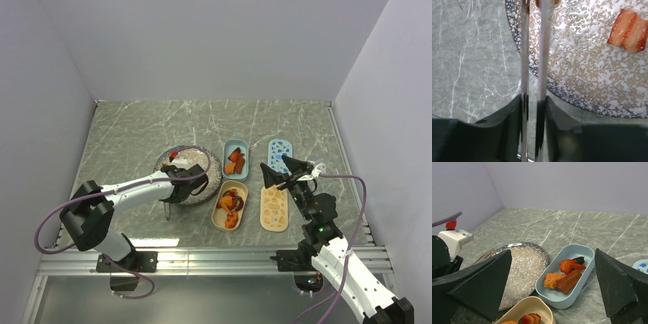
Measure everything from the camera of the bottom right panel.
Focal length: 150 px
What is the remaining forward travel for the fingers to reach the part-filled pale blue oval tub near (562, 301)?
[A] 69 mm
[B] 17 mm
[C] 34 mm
B
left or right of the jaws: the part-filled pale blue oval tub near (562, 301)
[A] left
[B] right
B
